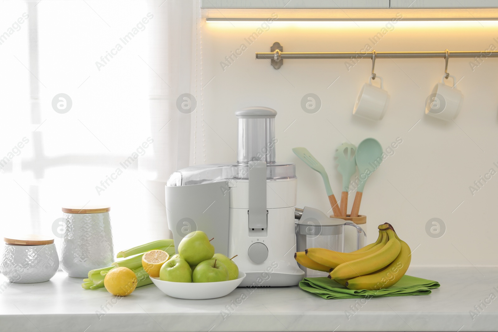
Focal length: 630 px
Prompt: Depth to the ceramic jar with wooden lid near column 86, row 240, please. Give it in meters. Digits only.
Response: 1.50

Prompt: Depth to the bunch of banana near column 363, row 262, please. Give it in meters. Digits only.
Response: 1.33

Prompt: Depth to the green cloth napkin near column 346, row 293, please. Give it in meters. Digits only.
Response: 1.31

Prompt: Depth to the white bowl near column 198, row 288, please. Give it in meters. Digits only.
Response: 1.28

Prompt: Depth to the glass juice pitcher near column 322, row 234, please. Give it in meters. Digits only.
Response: 1.43

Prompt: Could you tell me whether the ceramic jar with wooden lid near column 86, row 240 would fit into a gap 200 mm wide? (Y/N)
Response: Y

